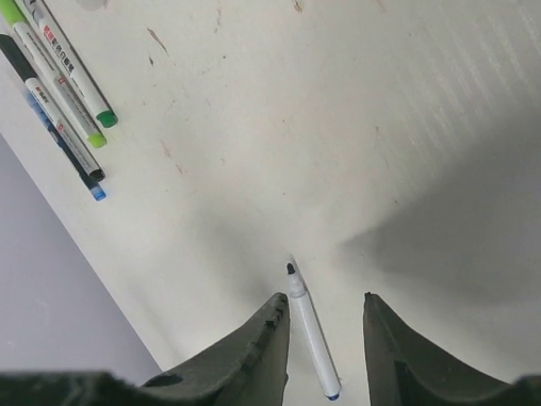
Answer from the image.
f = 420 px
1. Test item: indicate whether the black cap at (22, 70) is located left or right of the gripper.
Left!
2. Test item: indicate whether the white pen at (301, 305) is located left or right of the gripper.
Left!
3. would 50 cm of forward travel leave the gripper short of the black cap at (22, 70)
no
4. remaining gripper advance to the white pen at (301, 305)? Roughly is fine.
Roughly 3 cm.
